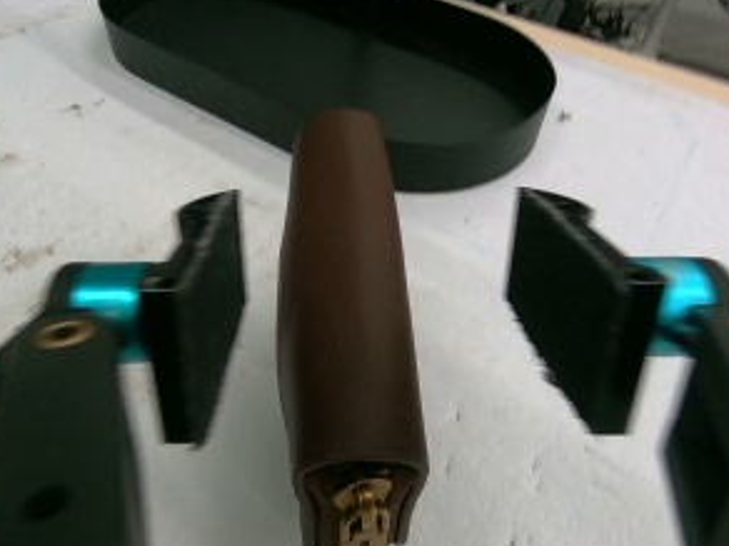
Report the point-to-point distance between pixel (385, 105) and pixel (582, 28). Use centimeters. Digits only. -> 171.4
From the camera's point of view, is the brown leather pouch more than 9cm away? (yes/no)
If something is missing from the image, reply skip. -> Yes.
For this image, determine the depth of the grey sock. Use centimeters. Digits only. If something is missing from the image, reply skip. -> skip
